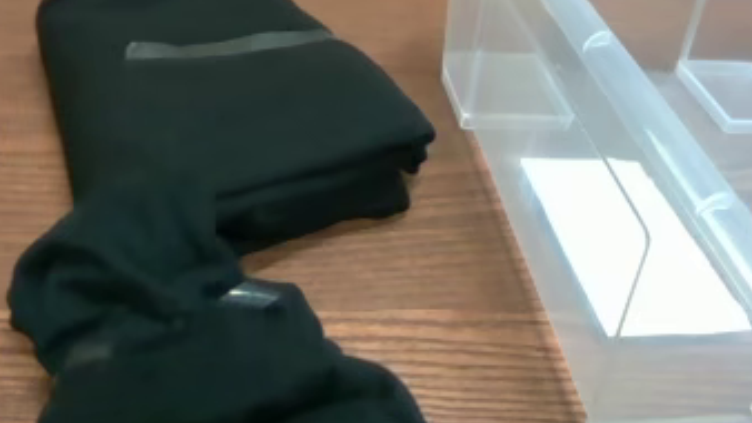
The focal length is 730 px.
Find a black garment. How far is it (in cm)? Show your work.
Location: (228, 99)
Opposite edges: (59, 119), (407, 99)
Apparent span = √((407 - 59)² + (119 - 99)²) = 349 px
Actual span ≈ 17.0 cm
Depth = focal length × actual span / apparent span = 730 × 17.0 / 349 = 35.6 cm
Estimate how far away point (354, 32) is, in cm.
50.1
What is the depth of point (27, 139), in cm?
37.7
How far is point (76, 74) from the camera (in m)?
0.362
